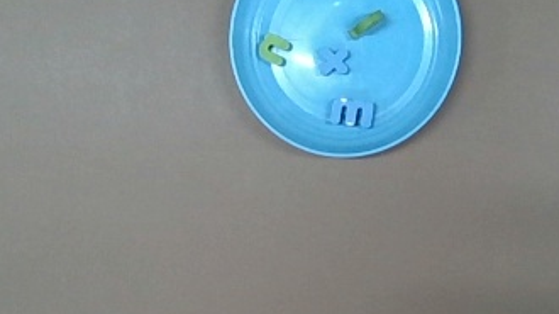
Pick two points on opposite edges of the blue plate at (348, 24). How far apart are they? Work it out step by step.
Actual span ~ 19.7 cm
Edges: (231, 38), (461, 38)
Apparent span = 461 - 231 = 230 px
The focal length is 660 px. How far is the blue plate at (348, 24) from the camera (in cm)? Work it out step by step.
Depth = focal length * actual span / apparent span = 660 * 19.7 / 230 = 56.5 cm
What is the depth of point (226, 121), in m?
0.601
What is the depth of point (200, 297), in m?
0.628
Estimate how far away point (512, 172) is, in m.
0.593
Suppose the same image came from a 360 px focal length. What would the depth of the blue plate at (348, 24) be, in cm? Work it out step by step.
Depth = focal length * actual span / apparent span = 360 * 19.7 / 230 = 30.8 cm
